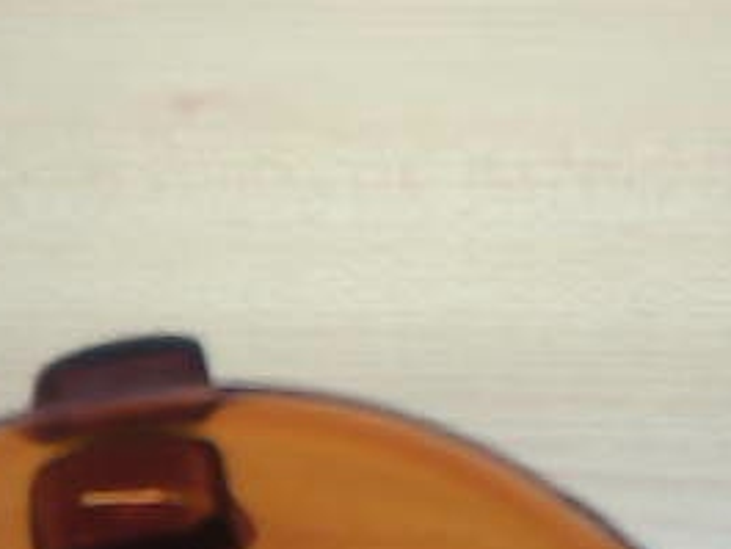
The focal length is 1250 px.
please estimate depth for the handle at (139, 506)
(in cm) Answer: 7.6 centimetres.
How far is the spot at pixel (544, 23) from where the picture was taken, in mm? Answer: It's about 215 millimetres away.
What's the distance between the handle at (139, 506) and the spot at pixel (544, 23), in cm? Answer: My estimate is 15.7 centimetres.
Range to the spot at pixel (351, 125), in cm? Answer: Somewhere near 19.6 centimetres.
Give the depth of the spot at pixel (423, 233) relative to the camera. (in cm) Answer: Estimated at 17.8 centimetres.
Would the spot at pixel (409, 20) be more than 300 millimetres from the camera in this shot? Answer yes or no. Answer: no
